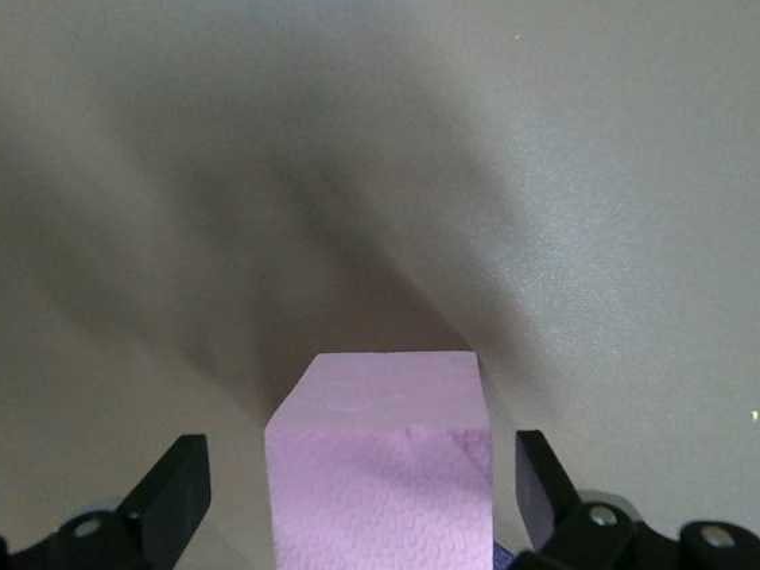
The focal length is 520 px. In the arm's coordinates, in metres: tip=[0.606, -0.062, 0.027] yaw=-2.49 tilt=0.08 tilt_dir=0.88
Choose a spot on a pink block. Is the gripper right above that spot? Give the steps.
Pink block: at (383, 469)
Where the gripper would land: (363, 438)
Error right in the image ≈ 0.009 m
Error up in the image ≈ 0.007 m (as if seen from straight overhead; perspective puts the point's pixel below the landing spot)
Image right, in the arm's axes = (cos(yaw), sin(yaw)) = (cos(-2.49), sin(-2.49)) = (-0.795, -0.606)
Image up, in the arm's axes = (-sin(yaw), cos(yaw)) = (0.606, -0.795)
Move = error right × image right + error up × image up = 0.009 × (-0.795, -0.606) + 0.007 × (0.606, -0.795) = (-0.003, -0.011) m
Goal = tip + move = (0.606, -0.062) + (-0.003, -0.011) = (0.603, -0.073) m
Length of the move = √((-0.003)² + (-0.011)²) = 0.011 m
Lined up (within 0.02 m)? 0.011 < 0.02, so yes
